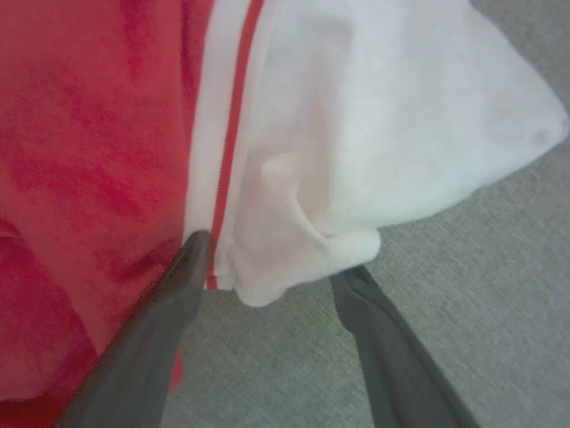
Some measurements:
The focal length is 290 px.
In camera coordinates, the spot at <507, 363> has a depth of 11.6 cm.
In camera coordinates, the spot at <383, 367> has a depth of 6.7 cm.
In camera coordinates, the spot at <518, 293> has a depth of 11.5 cm.
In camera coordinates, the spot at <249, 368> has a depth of 9.6 cm.
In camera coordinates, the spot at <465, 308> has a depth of 11.0 cm.
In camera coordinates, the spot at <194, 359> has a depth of 9.3 cm.
